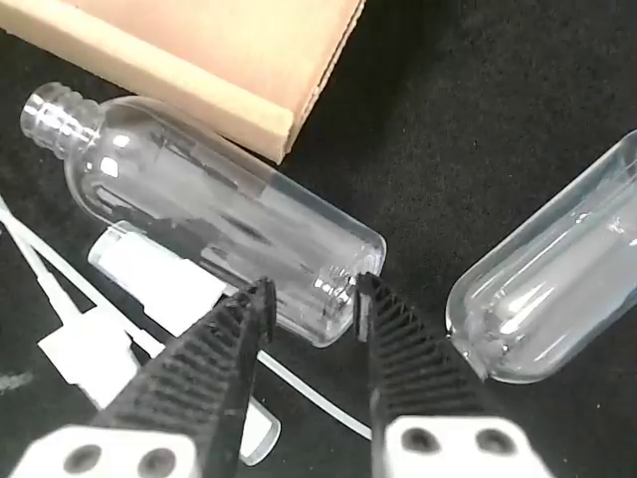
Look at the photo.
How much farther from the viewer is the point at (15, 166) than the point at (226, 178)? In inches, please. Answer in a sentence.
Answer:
How much farther the point at (15, 166) is than the point at (226, 178) from the camera: 1.0 inches.
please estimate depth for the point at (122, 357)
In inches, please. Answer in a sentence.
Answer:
As far as I can tell, the point at (122, 357) is 6.3 inches from the camera.
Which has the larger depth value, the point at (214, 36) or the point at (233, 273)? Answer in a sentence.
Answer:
Of the pair the point at (214, 36) and the point at (233, 273), the one farther out is the point at (214, 36).
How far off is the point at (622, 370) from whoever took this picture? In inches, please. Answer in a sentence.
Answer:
The point at (622, 370) is at a depth of 7.0 inches.
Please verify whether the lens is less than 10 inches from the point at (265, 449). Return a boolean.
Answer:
true
